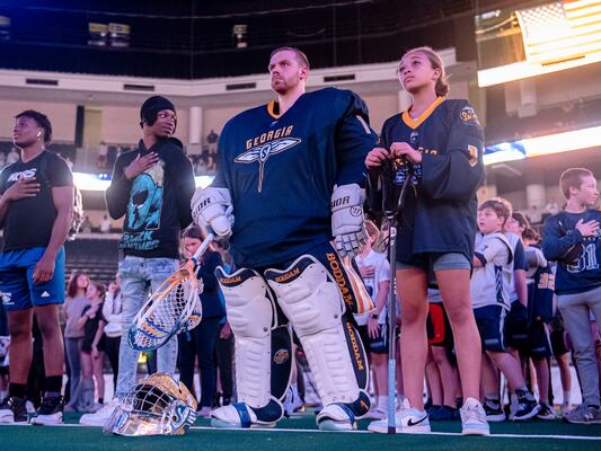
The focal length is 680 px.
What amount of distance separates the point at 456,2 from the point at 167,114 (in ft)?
80.4

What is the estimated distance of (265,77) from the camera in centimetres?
2986

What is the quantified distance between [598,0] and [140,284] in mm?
17865

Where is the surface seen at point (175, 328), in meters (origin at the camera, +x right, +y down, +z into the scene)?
(-0.54, 0.44, 2.92)

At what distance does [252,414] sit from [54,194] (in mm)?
2191

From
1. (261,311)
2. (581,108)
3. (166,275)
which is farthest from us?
(581,108)

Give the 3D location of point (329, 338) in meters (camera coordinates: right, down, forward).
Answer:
(0.12, 0.48, 2.89)

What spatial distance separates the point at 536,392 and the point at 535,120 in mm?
17762

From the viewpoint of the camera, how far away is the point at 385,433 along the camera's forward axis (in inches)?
119

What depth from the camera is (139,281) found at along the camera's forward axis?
13.1ft

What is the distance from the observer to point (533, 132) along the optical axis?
76.9 feet

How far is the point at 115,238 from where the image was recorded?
27706 mm

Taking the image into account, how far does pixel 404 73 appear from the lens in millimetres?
3382

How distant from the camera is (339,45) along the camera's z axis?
29.9 meters

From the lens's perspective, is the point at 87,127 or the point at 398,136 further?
the point at 87,127

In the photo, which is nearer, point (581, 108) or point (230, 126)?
point (230, 126)

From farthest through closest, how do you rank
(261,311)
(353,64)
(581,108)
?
(353,64), (581,108), (261,311)

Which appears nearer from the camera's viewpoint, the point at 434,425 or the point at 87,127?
the point at 434,425

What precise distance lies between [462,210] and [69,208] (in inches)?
99.1

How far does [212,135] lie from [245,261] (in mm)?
27914

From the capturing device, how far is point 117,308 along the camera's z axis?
8.12 metres

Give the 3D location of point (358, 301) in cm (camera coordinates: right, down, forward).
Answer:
(25, 33, 294)

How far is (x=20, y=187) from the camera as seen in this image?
4.31 metres
